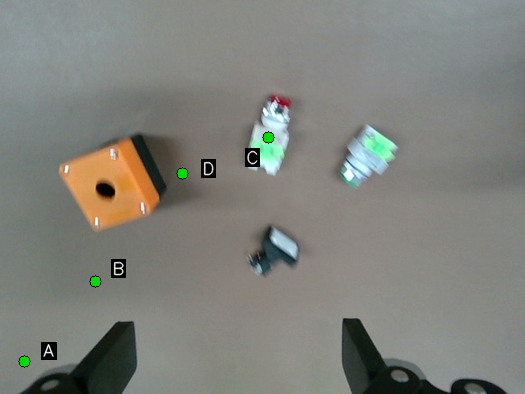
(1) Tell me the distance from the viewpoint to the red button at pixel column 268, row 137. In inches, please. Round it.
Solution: 15
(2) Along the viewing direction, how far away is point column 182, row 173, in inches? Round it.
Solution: 17
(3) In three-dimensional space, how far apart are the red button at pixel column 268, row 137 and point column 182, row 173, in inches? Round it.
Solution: 5
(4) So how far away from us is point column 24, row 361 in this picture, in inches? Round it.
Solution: 22
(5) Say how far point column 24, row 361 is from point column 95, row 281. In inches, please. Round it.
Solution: 9
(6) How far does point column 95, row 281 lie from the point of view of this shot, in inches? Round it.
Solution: 20
